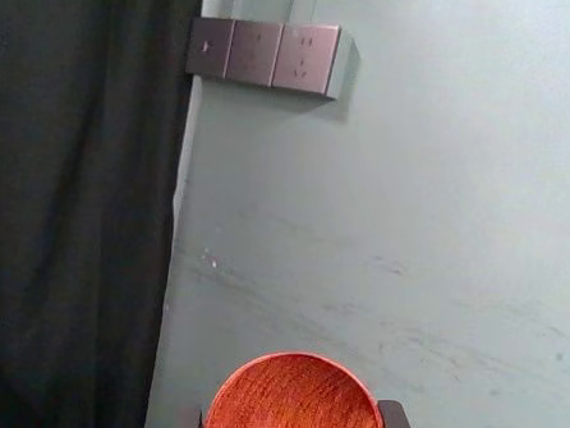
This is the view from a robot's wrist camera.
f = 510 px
Operator: Range to pixel (477,148)?
A. 0.612 m
B. 0.430 m
Robot: A.
Operator: Range to pixel (459,233)?
A. 1.386 m
B. 0.419 m
C. 0.624 m
D. 0.930 m
Robot: C.
Operator: Range to pixel (309,96)?
A. 1.116 m
B. 1.704 m
C. 2.603 m
D. 0.731 m
Robot: D.
Operator: Range to pixel (317,318)?
A. 0.360 m
B. 0.734 m
C. 0.177 m
Robot: B.
Operator: Range to pixel (335,137)?
A. 0.712 m
B. 1.147 m
Robot: A.
Operator: Range to pixel (405,397)?
A. 0.664 m
B. 0.279 m
C. 0.430 m
Robot: A.
